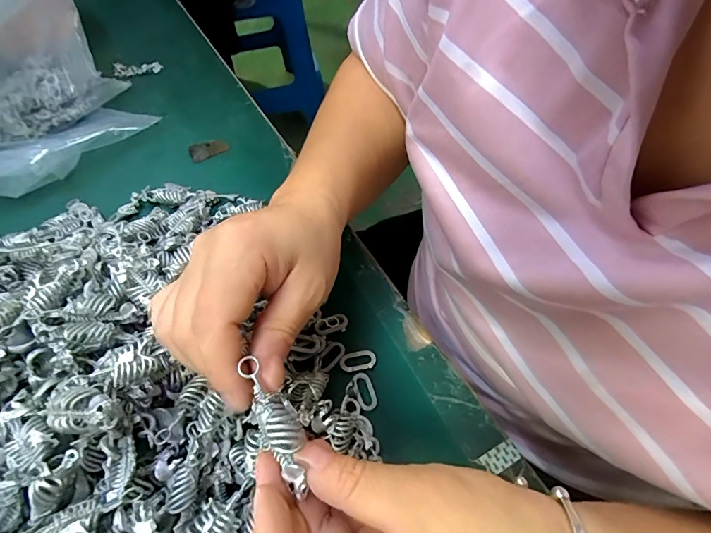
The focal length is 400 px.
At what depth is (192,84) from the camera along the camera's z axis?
0.44 meters

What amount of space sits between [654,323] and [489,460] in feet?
0.42

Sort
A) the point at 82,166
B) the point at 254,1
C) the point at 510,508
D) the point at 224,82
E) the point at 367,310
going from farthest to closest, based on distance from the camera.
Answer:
the point at 254,1
the point at 224,82
the point at 82,166
the point at 367,310
the point at 510,508

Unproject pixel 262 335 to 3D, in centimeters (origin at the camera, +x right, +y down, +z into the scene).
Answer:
(-4.3, 3.2, 18.3)

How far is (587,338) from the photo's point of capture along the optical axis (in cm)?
20.1

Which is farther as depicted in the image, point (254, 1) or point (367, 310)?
point (254, 1)

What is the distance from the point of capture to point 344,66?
31.9 centimetres

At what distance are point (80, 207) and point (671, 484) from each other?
44.0 cm

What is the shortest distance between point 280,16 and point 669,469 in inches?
48.84

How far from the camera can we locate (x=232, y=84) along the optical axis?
1.436 ft

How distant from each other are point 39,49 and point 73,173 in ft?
0.45

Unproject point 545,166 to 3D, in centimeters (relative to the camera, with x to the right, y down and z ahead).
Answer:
(9.2, -4.8, 19.2)

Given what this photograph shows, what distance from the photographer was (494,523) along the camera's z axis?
137 millimetres

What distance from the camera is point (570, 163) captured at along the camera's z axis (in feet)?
0.61

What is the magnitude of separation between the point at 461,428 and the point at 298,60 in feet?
4.05

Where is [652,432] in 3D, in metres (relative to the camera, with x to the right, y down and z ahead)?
(0.135, 0.076, 0.182)

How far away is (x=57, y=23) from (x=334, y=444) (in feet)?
1.47

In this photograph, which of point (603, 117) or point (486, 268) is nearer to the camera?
point (603, 117)

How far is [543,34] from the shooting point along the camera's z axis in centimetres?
17.1

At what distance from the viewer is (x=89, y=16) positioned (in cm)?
51.6

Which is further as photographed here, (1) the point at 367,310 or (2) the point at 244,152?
(2) the point at 244,152

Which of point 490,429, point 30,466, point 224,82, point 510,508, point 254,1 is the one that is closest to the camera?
point 510,508

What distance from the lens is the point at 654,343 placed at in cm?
17.5
